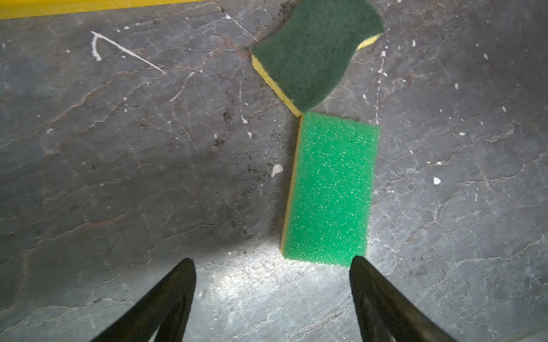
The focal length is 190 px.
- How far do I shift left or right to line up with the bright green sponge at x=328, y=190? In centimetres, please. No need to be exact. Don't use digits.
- Five centimetres to the right.
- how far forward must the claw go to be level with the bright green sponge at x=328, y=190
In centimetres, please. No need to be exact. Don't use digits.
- Seven centimetres.
